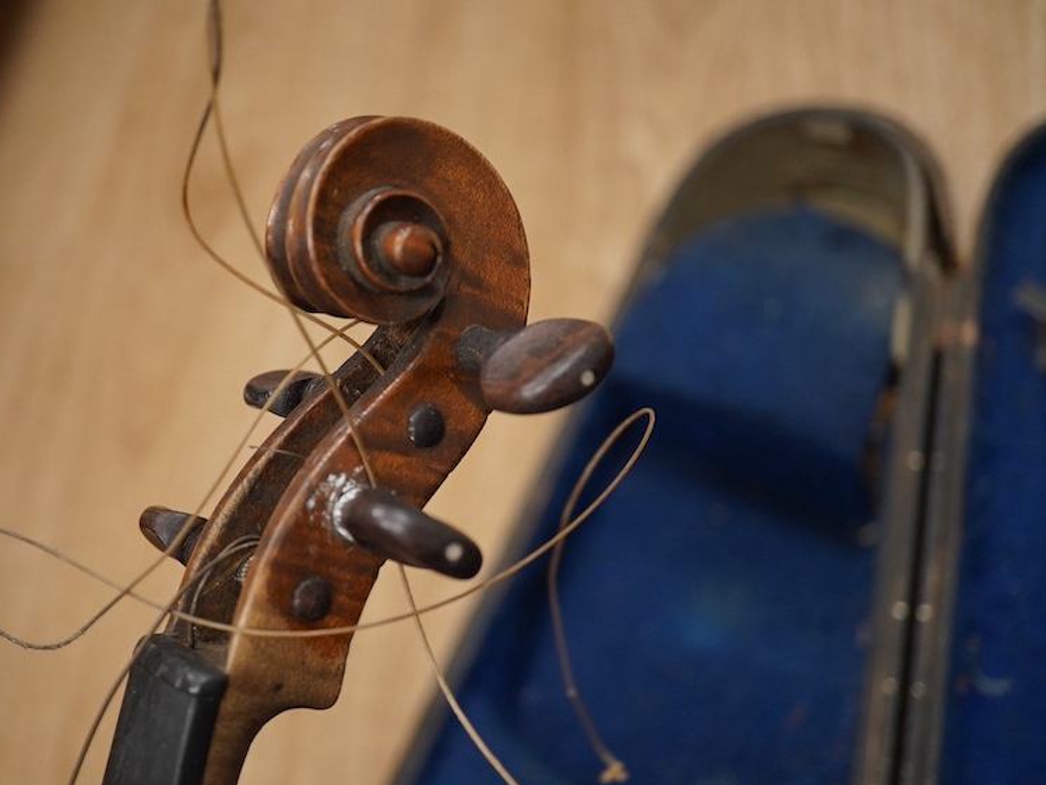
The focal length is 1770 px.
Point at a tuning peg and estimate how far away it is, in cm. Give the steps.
Pixel: (536, 363)
Endpoints: (462, 368), (613, 358)
Apparent size = √((613 - 462)² + (368 - 358)²) = 151 px
Physical size ≈ 2.7 cm
Distance from the camera = focal length × physical size / apparent size = 1770 × 2.7 / 151 = 31.6 cm
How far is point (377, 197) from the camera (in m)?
0.318
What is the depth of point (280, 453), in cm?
35.7
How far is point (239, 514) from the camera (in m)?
0.355
